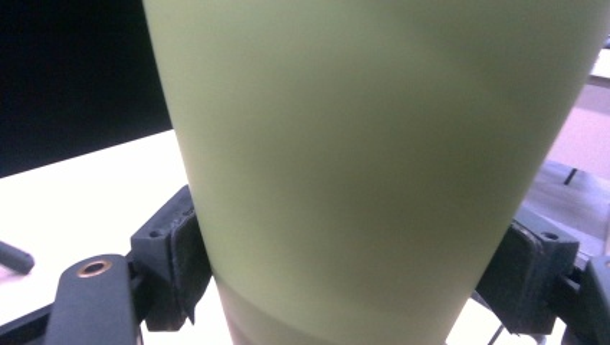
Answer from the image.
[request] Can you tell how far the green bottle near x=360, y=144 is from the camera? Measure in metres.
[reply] Somewhere near 0.041 metres.
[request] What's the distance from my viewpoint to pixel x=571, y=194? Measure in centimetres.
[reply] The depth is 166.5 centimetres.
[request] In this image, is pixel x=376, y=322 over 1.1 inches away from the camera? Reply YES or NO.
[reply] YES
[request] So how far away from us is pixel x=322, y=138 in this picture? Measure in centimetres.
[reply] It's about 4.2 centimetres away.
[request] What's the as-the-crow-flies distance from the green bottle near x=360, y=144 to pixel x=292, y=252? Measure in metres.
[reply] About 0.024 metres apart.
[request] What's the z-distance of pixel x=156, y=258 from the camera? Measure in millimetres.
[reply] Pixel x=156, y=258 sits about 66 millimetres away.
